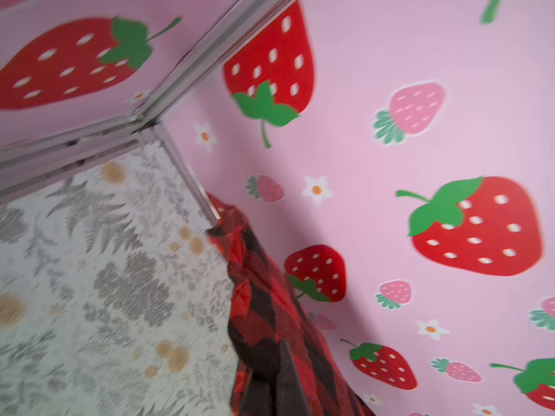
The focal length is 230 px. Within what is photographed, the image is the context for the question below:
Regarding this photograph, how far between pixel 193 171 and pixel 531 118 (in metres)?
0.504

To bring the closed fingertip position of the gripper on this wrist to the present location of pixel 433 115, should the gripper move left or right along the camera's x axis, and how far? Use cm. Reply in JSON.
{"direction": "right", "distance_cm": 18.3}

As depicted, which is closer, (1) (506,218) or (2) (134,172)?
(1) (506,218)

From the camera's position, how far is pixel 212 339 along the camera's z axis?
1.697ft

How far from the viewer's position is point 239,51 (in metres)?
0.325

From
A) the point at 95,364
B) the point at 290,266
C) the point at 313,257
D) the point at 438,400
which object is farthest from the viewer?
the point at 438,400

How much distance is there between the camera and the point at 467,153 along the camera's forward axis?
28.6 centimetres

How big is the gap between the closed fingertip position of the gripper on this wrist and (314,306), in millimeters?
565

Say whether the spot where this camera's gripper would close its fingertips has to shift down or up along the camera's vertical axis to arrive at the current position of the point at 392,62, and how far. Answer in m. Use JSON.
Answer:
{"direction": "up", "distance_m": 0.204}

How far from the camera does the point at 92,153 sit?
40.4 centimetres

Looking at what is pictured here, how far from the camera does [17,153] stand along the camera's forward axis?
0.333 m

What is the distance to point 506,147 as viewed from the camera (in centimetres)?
26.8

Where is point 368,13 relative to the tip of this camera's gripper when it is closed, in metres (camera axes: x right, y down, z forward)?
(0.095, -0.241, 0.156)

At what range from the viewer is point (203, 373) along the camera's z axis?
48.8cm

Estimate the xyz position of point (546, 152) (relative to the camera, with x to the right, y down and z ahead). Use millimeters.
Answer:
(291, -56, 258)

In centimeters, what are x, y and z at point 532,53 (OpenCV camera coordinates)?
(23.3, -13.1, 22.1)

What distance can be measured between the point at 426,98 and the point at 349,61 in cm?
9.5

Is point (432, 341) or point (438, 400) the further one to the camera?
point (438, 400)

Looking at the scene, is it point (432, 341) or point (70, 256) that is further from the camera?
point (432, 341)

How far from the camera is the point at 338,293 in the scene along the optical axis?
21.27 inches

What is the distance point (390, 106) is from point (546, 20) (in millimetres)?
127

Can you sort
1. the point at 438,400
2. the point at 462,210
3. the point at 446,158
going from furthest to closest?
the point at 438,400 → the point at 462,210 → the point at 446,158

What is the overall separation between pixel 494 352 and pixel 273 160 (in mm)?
558

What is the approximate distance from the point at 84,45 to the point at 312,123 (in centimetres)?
28.2

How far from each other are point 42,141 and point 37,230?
0.422 ft

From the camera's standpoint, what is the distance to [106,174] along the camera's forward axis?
16.32 inches

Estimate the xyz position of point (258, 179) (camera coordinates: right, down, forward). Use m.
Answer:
(-0.037, -0.049, 0.438)
